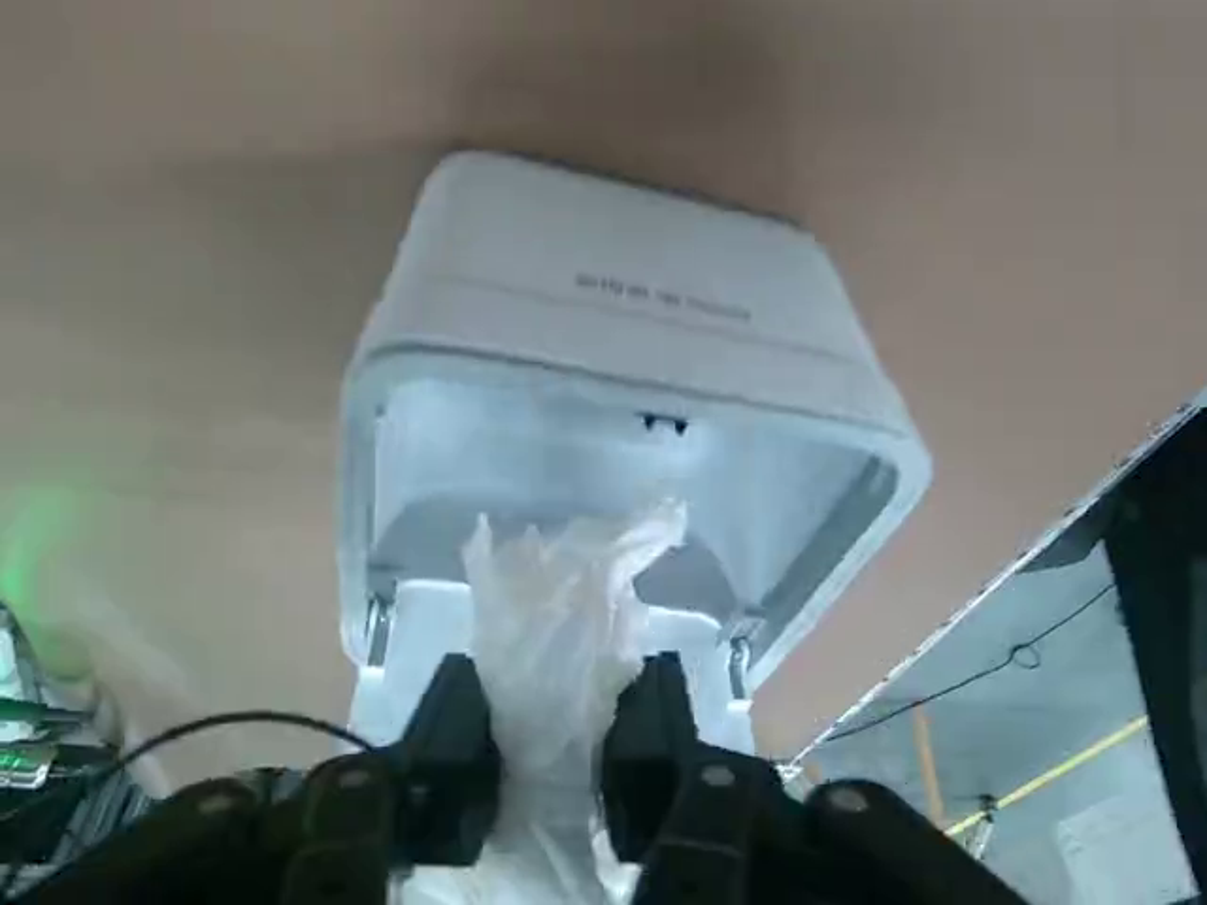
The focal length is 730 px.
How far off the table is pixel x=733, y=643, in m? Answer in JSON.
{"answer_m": 0.102}
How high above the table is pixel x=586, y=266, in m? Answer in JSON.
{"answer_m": 0.066}
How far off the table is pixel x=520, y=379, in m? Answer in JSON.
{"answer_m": 0.116}
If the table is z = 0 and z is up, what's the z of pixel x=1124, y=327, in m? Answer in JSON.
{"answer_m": 0.000}
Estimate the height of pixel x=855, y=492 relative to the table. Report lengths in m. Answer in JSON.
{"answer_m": 0.100}
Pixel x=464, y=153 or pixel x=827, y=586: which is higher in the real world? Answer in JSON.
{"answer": "pixel x=827, y=586"}
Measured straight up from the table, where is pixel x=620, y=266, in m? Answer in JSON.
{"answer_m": 0.062}
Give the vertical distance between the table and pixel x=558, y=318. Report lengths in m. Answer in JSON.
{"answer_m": 0.095}
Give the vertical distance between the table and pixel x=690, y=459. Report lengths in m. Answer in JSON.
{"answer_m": 0.024}
